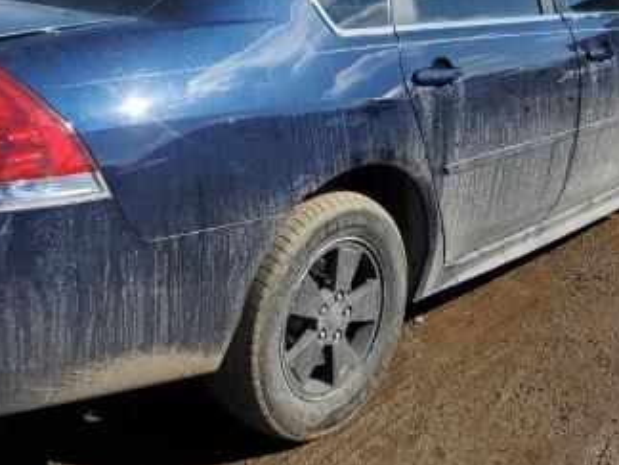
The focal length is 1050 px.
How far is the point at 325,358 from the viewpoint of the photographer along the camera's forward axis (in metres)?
3.11

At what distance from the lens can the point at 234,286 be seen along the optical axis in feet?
8.80

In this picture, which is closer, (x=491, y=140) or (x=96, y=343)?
(x=96, y=343)

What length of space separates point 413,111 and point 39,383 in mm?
1384

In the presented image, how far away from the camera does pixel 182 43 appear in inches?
100

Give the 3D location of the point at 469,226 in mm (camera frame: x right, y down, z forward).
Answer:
(526, -20, 3557)

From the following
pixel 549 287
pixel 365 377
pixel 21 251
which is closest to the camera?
pixel 21 251

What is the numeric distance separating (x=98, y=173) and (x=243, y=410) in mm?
912

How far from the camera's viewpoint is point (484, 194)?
3557mm

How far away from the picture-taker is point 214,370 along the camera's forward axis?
2.78m

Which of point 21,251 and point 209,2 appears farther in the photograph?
point 209,2

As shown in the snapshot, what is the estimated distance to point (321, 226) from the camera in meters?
2.87

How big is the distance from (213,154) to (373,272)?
0.84 m

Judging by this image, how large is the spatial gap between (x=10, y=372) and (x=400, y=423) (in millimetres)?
1369

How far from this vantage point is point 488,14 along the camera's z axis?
141 inches

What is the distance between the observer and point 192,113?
8.20ft

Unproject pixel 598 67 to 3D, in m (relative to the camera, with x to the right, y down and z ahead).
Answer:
(1.08, -0.62, 4.04)

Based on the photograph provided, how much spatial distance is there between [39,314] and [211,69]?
0.74m

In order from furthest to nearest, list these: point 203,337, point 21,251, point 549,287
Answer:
point 549,287 → point 203,337 → point 21,251

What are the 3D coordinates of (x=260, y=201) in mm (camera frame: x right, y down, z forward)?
(-125, -78, 2686)

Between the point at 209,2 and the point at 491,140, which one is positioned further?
the point at 491,140

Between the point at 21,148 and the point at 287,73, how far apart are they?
80 cm

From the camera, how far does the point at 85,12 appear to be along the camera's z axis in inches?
104
